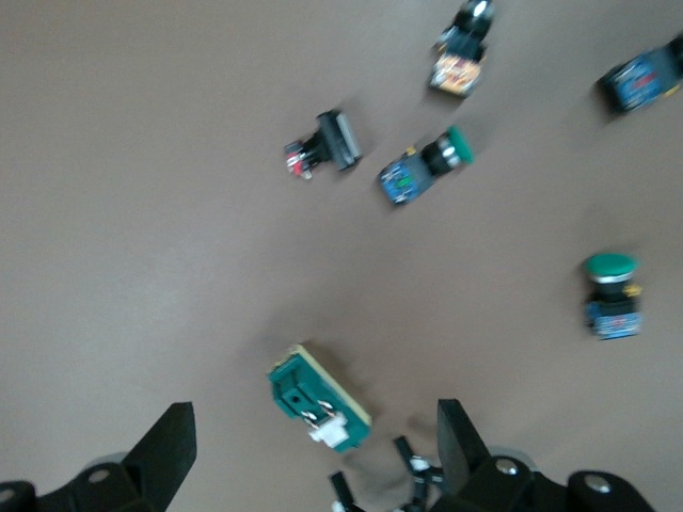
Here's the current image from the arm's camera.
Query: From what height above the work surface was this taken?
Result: 39.0 cm.
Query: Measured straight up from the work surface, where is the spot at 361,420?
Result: 1.9 cm.
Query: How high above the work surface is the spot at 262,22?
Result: 0.0 cm.
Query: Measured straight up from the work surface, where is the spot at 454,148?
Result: 3.0 cm.
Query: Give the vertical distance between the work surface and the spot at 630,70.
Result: 2.7 cm.
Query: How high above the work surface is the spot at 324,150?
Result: 2.3 cm.
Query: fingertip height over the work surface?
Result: 25.2 cm.
